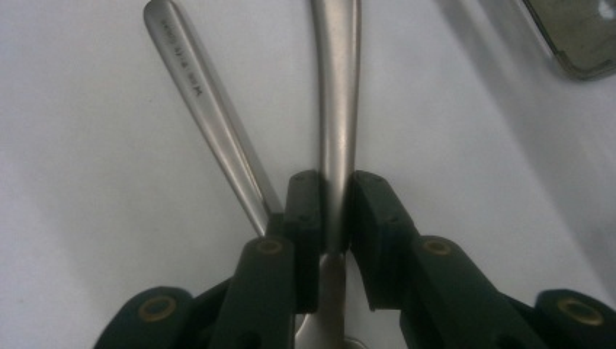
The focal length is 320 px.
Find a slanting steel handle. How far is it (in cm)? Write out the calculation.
Location: (170, 32)
Edge pixels: (198, 123), (225, 108)
Apparent span = √((225 - 198)² + (123 - 108)²) = 31 px
True span ≈ 1.1 cm
Distance from the camera = focal length × true span / apparent span = 320 × 1.1 / 31 = 11.4 cm
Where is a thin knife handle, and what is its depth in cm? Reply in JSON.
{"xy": [339, 35], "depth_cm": 9.0}
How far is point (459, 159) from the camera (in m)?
0.109
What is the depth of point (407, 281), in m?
0.066
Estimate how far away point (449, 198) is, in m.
0.109
